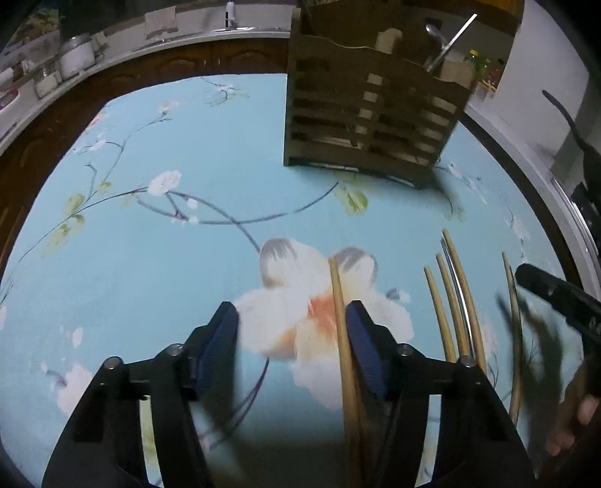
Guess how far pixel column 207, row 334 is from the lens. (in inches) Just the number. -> 3.5
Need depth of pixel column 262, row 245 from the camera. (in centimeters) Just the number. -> 15.0
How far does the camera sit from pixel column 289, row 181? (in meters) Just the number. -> 0.187
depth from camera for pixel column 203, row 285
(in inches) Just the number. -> 5.2
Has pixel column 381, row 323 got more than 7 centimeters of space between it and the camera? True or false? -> true
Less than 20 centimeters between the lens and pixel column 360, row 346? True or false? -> true
